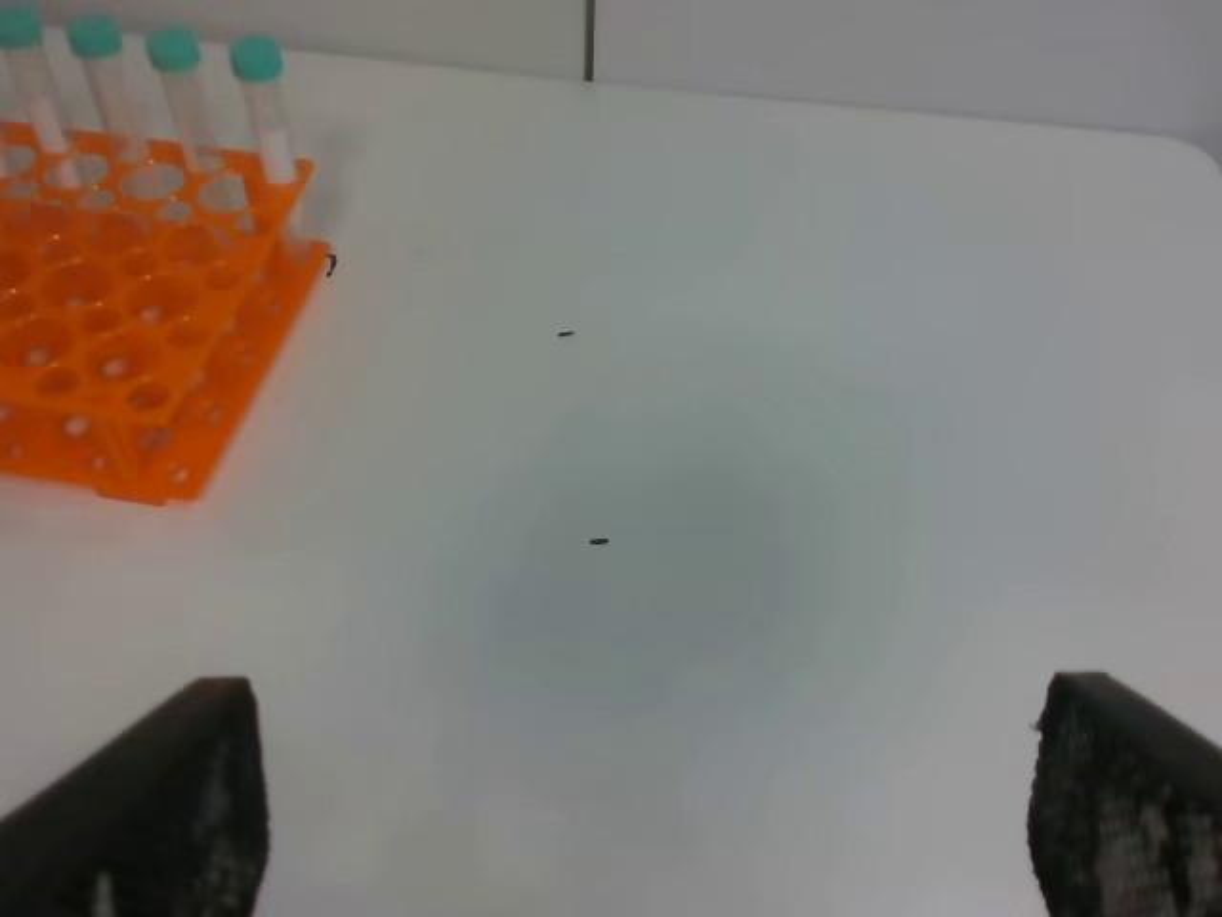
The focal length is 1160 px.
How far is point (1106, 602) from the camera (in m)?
0.459
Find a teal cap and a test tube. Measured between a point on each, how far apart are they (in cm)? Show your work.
Teal cap: at (256, 62), depth ≈ 48.3 cm
Test tube: at (23, 48), depth ≈ 48.0 cm
Gap in the image plane ≈ 9.5 cm
Depth gap = 48.3 - 48.0 = 0.3 cm
Total distance = √(gap in the image plane² + depth gap²) = √(9.5² + 0.3²) = 9.5 cm
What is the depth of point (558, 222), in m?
0.600
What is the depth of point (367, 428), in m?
0.505
